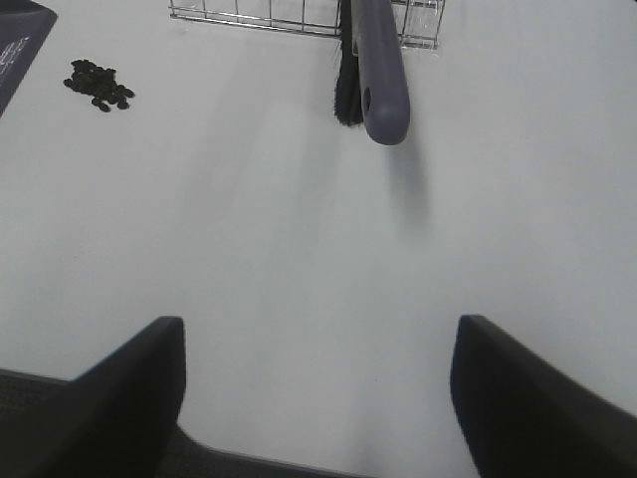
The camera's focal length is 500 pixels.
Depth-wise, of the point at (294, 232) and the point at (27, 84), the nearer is the point at (294, 232).
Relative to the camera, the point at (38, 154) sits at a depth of 44.4 cm.
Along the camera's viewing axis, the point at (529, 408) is 8.4 cm out.
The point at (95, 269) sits 38.5 cm from the camera.
